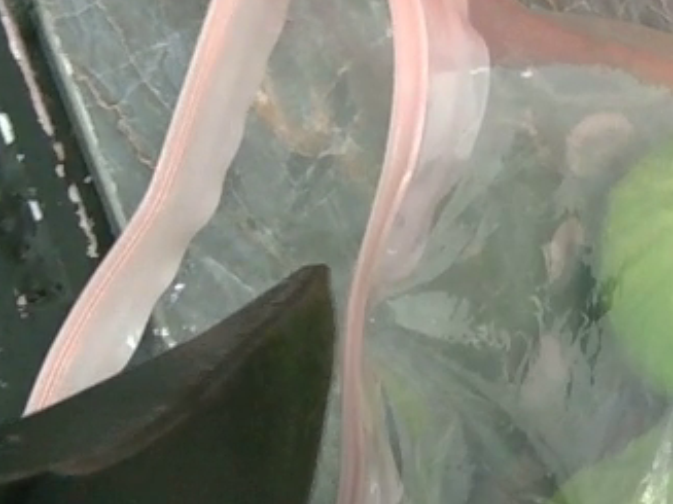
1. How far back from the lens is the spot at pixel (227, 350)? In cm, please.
It's about 11.1 cm away.
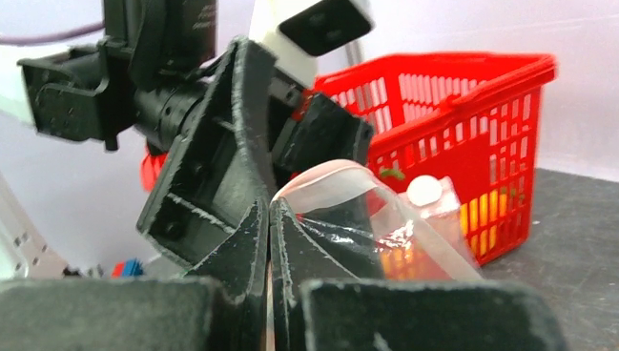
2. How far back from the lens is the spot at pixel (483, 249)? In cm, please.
It's about 52.2 cm away.
